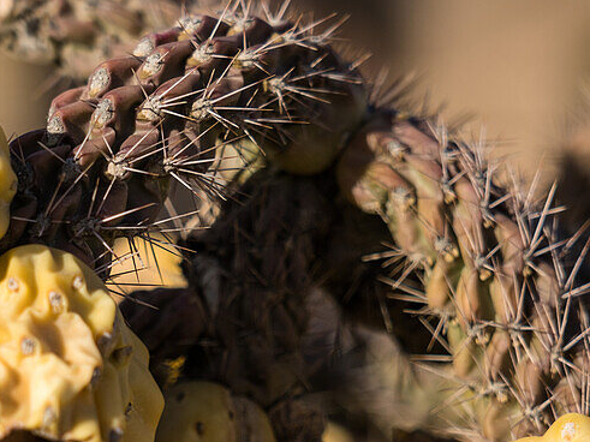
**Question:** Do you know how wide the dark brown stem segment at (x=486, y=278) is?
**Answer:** From the image, the width of the dark brown stem segment at (x=486, y=278) is estimated at 2.3 centimetres.

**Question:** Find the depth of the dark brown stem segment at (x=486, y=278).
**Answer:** The distance between the lens and the dark brown stem segment at (x=486, y=278) is 23.3 centimetres.

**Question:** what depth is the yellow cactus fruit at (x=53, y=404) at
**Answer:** In camera coordinates, the yellow cactus fruit at (x=53, y=404) has a depth of 18.8 centimetres.

